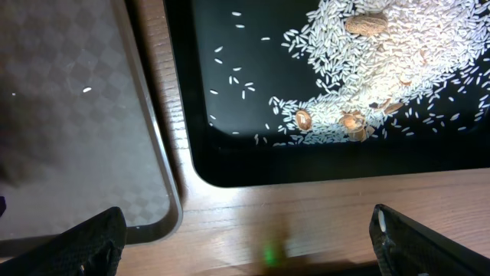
[request] Relative to the gripper, how far over to the left or right is the black tray at (233, 164)?
[reply] left: 8 millimetres
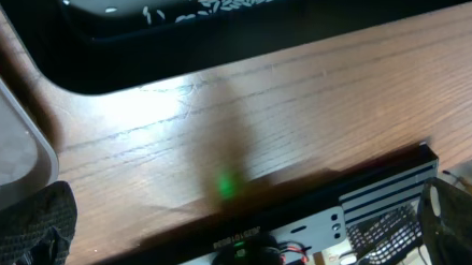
[request] Relative to the gripper, how far over to the left or right is the black tray at (98, 52)?
[reply] left: 81 millimetres
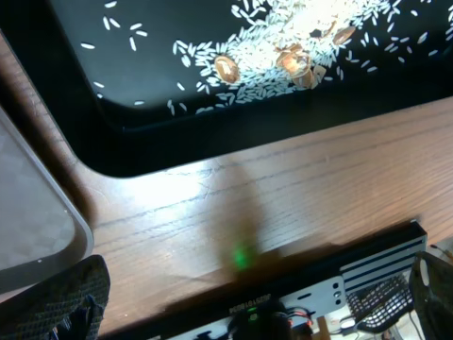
[request] Relative to the gripper, how far over to the left or right is the black tray at (128, 140)?
[reply] left: 81 millimetres
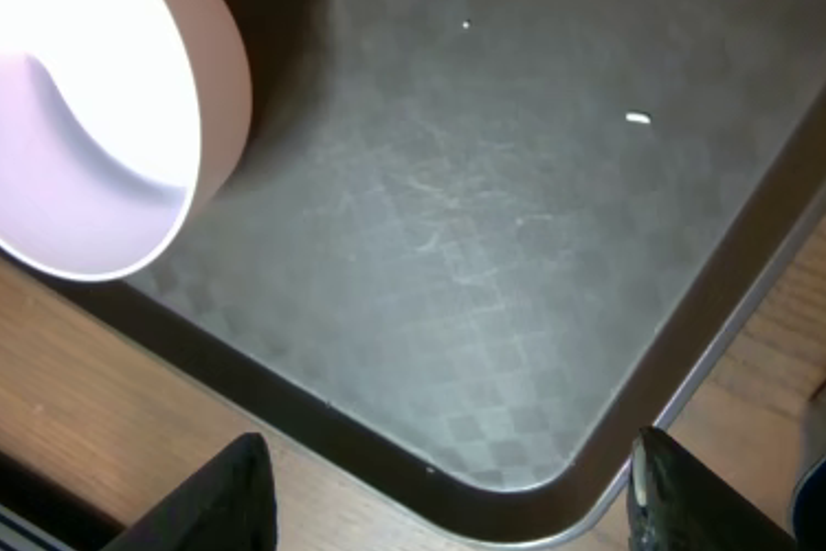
[request] Relative to the gripper, how far over to the left or right is the tray at (598, 40)?
[reply] right: 44 millimetres
